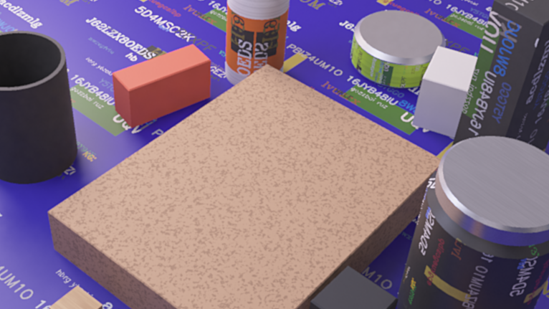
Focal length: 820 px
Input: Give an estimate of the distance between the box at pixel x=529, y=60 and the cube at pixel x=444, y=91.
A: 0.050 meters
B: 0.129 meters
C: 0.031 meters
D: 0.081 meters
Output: B
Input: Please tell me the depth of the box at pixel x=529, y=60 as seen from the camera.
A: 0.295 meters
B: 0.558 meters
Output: B
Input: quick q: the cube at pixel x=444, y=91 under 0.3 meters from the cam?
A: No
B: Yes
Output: A
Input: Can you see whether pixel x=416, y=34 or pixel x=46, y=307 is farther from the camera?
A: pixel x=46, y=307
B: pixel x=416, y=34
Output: B
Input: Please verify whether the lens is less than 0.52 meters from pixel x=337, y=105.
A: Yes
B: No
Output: B
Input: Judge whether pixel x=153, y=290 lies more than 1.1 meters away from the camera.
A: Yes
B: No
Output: B
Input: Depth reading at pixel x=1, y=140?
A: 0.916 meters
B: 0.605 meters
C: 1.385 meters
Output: B
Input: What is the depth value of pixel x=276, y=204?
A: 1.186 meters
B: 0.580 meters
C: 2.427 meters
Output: B
